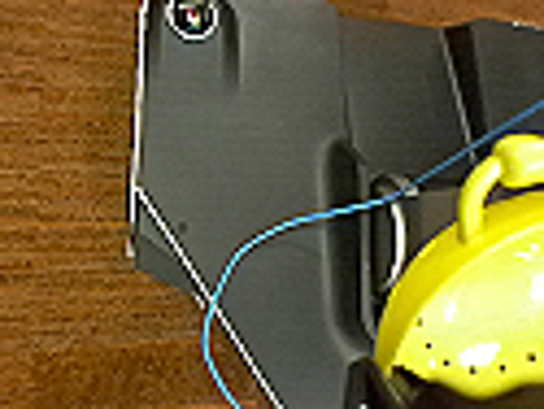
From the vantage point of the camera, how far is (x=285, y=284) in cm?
39.2

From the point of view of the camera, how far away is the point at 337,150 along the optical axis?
17.30 inches

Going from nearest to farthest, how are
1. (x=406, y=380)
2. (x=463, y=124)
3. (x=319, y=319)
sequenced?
(x=406, y=380) < (x=319, y=319) < (x=463, y=124)

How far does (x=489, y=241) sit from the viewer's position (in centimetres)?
12.1

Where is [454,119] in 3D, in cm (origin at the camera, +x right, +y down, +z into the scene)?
(25.6, -11.9, 53.4)

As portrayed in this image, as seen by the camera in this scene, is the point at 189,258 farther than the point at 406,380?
Yes

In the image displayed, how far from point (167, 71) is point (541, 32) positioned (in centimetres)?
54.2

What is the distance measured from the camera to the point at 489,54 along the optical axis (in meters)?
0.529

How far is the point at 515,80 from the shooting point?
528 mm

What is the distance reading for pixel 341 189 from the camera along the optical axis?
42.2 cm

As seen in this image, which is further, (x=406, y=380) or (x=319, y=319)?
(x=319, y=319)

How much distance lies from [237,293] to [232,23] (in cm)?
30.6

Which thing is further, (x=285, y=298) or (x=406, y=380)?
(x=285, y=298)

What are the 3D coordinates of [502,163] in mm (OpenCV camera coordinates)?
(77, -14, 126)

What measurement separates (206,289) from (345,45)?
1.223 feet

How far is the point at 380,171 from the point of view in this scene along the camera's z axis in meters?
0.481

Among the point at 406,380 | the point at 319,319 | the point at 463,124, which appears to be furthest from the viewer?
the point at 463,124

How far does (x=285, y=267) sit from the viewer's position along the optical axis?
1.299 feet

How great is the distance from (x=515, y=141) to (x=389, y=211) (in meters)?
0.241

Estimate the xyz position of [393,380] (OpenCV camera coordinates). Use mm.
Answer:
(42, 60, 131)

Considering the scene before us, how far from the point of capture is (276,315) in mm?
385

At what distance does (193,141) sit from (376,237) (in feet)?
0.696
